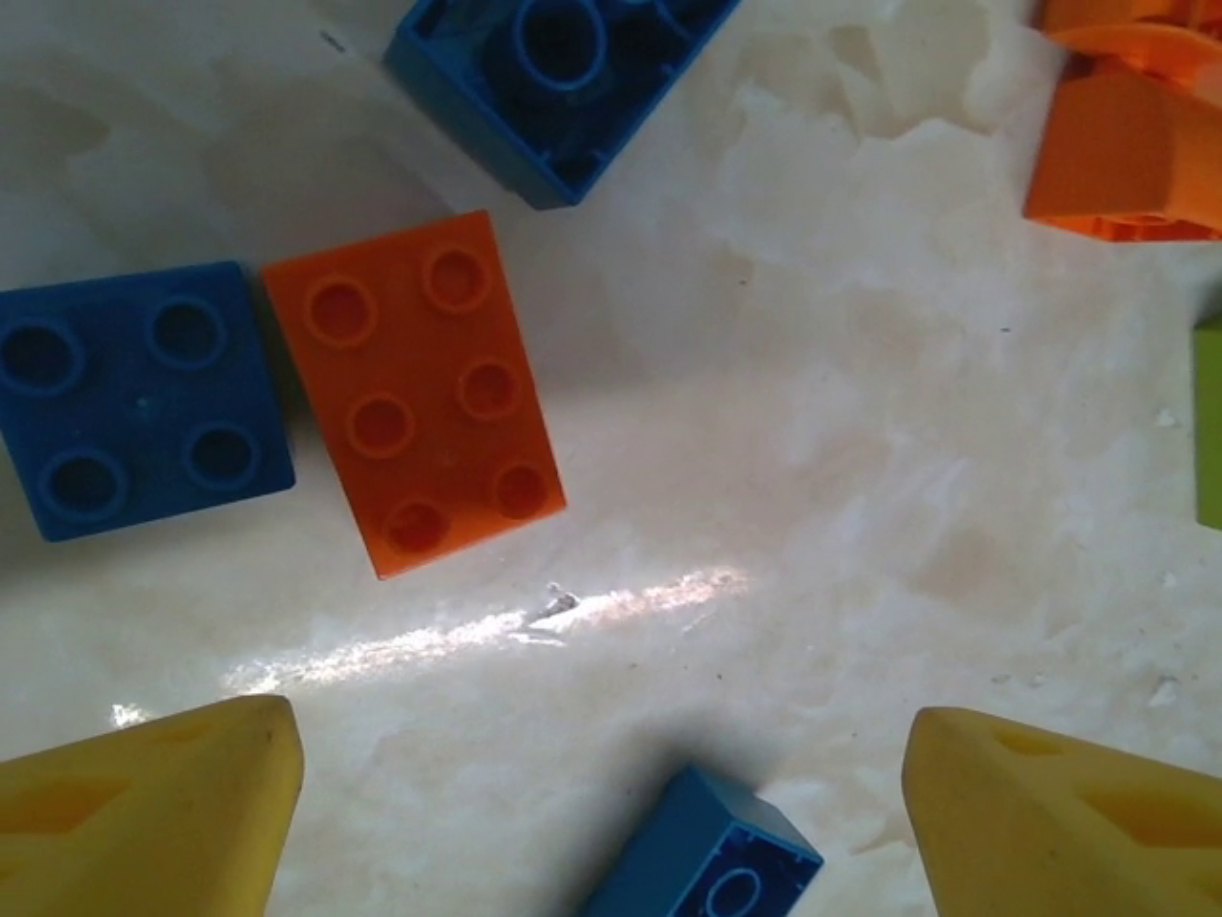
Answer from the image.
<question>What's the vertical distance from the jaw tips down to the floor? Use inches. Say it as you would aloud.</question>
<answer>Two inches</answer>
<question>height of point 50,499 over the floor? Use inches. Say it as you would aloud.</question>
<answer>One inch</answer>
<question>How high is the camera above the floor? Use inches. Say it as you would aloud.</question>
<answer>Five inches</answer>
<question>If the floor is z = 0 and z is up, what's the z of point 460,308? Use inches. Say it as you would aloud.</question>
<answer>One inch</answer>
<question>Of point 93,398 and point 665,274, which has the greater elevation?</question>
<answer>Point 93,398</answer>
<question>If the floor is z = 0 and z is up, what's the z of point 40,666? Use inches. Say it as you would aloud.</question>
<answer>Zero inches</answer>
